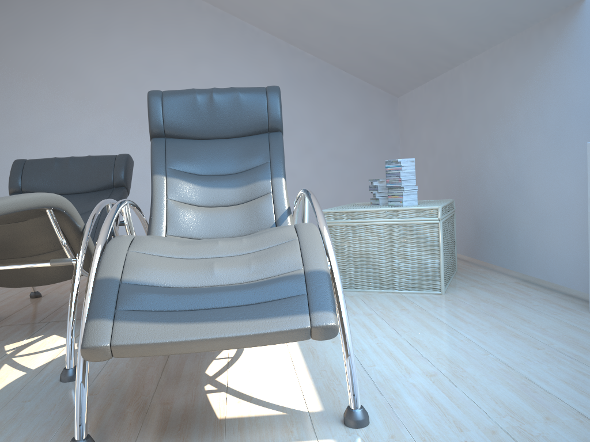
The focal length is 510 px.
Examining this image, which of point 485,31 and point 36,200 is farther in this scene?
point 485,31

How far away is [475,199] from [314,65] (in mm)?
2328

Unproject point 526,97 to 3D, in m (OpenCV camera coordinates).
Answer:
(1.37, -0.73, 3.03)

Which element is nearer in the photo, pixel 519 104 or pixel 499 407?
pixel 499 407

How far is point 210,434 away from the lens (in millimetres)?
1450

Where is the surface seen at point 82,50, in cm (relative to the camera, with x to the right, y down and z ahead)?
(-206, -165, 494)

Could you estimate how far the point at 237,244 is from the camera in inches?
65.9

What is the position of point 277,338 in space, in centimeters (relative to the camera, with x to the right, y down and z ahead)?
(-4, 29, 126)

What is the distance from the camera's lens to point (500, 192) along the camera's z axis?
3.39 meters

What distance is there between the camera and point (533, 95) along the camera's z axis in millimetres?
2952

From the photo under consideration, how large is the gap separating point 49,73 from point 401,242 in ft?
12.7

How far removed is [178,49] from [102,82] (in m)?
0.81

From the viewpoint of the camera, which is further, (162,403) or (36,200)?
(36,200)

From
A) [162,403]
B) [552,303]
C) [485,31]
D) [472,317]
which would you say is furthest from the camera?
[485,31]

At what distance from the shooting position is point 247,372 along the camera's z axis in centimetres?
191

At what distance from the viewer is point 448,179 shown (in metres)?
4.21

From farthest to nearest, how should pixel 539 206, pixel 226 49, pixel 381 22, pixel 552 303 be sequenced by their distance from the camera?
pixel 226 49, pixel 381 22, pixel 539 206, pixel 552 303

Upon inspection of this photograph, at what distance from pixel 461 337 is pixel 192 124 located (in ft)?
5.68

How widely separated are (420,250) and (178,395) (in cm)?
173

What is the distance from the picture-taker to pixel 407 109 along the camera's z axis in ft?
16.7

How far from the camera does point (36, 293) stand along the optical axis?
3545mm

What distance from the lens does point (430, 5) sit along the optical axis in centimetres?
319

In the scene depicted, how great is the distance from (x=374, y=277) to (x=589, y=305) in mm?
1140
